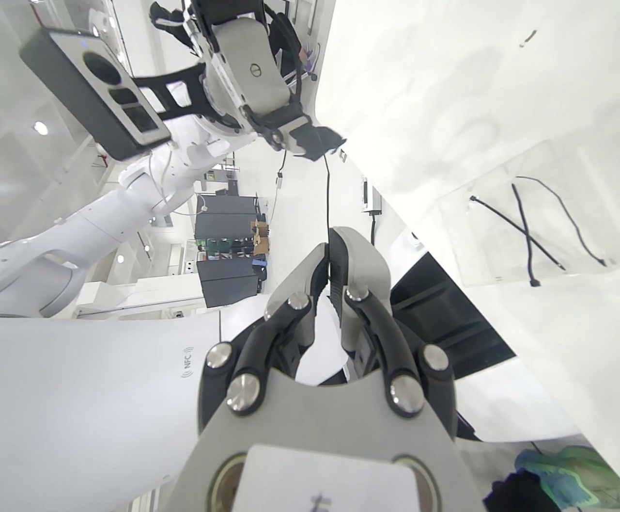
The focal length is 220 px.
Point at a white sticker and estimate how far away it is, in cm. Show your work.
Location: (278, 479)
Endpoints: (241, 478), (414, 478)
Apparent size = 414 - 241 = 173 px
Actual size ≈ 3.7 cm
Depth = focal length × actual size / apparent size = 220 × 3.7 / 173 = 4.7 cm
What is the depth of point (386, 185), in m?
0.354
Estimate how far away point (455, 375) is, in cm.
58.2
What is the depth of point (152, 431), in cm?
25.8
